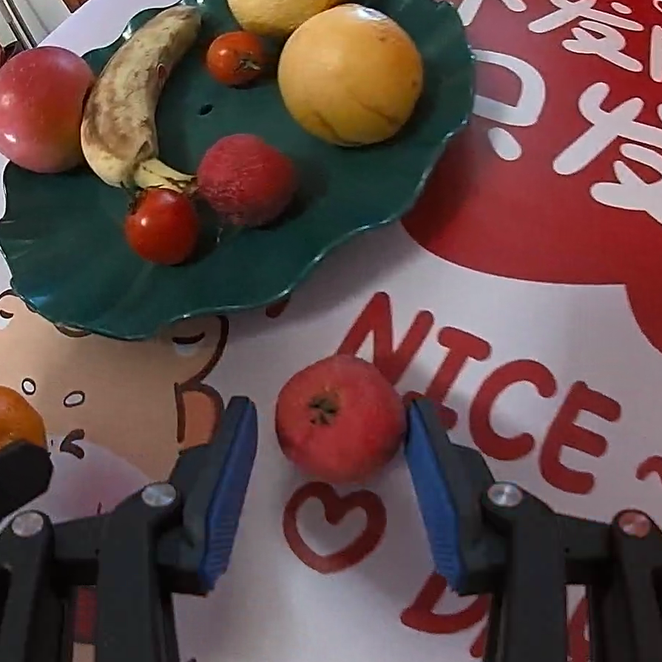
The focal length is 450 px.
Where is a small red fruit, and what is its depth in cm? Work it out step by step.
Location: (339, 419)
Edge pixels: (296, 373), (382, 469)
Size in the image = √((382 − 296)² + (469 − 373)²) = 129 px
Actual size ≈ 3.3 cm
Depth = focal length × actual size / size in the image = 450 × 3.3 / 129 = 11.5 cm
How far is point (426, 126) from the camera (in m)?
0.15
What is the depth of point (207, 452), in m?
0.09
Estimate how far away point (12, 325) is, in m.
0.19
